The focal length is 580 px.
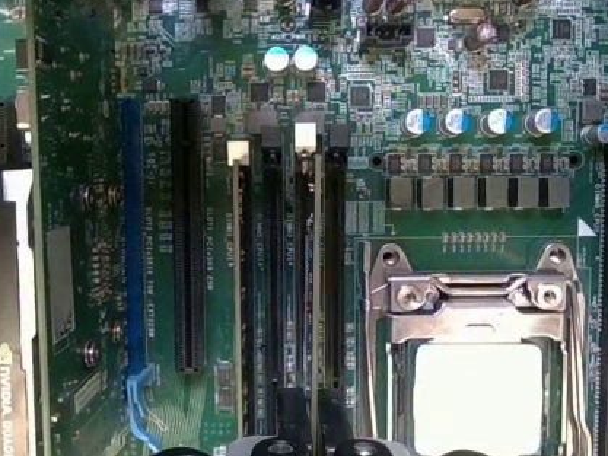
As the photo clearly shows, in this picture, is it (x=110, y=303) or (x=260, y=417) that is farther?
(x=260, y=417)

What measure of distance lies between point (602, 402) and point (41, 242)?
0.612 ft

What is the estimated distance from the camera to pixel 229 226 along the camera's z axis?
0.19m

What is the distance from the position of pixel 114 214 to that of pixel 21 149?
48mm

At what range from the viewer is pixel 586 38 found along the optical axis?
7.73 inches

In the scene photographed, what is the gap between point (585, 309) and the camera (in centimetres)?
20.0

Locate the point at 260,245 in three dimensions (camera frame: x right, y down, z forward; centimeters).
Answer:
(-1.5, 0.6, 19.0)

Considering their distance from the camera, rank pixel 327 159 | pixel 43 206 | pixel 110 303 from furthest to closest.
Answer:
pixel 327 159, pixel 110 303, pixel 43 206

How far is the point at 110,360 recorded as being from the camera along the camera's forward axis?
16.5 centimetres

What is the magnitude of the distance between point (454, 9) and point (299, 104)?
0.06 metres

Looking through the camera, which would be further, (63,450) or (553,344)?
(553,344)

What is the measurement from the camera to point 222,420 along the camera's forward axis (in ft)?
0.65

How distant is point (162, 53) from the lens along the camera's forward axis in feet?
0.62

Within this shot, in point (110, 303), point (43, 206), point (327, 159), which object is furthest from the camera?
point (327, 159)

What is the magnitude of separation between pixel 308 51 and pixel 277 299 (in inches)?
3.19

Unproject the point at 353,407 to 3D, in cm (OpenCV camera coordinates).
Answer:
(1.7, 6.1, 19.6)

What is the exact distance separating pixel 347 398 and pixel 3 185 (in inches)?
5.07

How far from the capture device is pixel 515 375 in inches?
7.65

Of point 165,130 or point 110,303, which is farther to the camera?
point 165,130

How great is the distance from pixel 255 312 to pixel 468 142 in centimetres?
9.1

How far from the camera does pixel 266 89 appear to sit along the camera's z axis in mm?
191

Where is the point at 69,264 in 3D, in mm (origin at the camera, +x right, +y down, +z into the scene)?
(-57, 9, 135)

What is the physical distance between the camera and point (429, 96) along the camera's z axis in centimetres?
19.4
